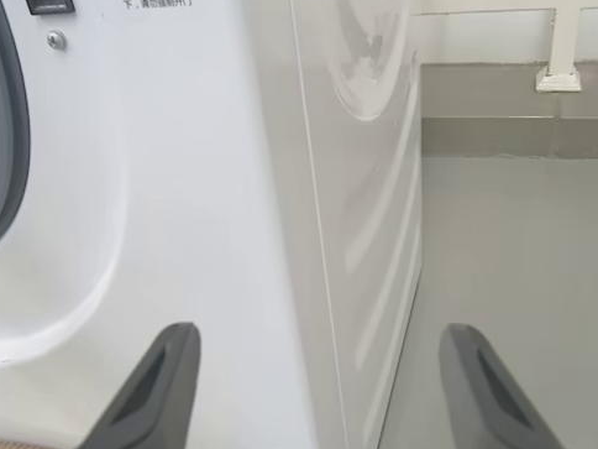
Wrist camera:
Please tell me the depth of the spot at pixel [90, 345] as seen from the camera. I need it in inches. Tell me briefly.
14.4 inches, roughly.
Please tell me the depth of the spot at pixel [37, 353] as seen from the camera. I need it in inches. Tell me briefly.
15.3 inches, roughly.
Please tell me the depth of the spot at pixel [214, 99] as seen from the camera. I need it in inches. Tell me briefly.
9.5 inches, roughly.
